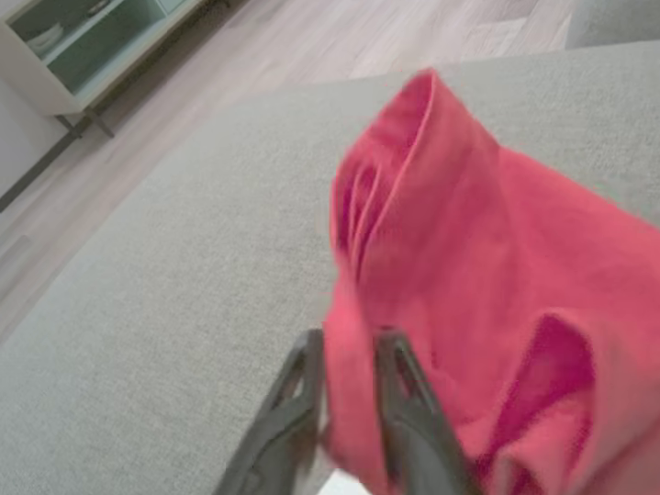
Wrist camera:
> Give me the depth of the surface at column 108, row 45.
1902 millimeters.
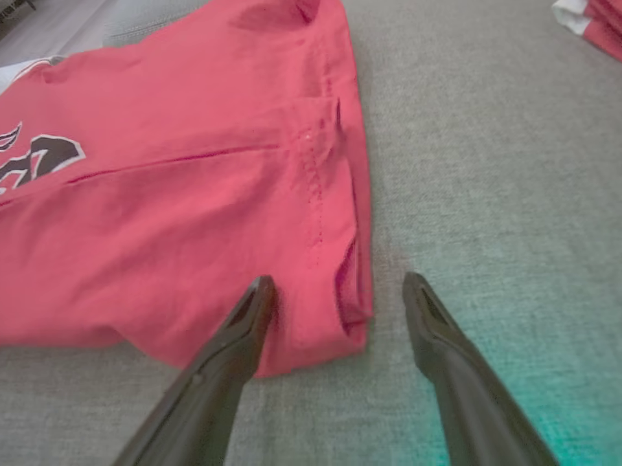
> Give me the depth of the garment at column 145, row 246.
113 millimeters.
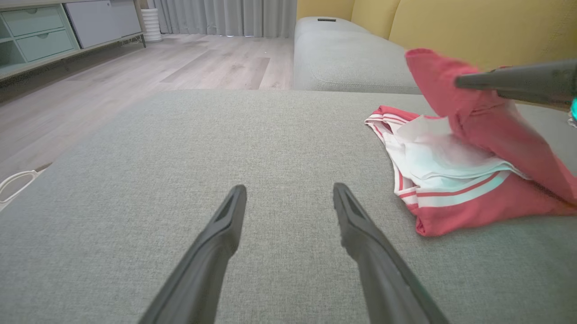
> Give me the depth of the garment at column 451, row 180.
213 millimeters.
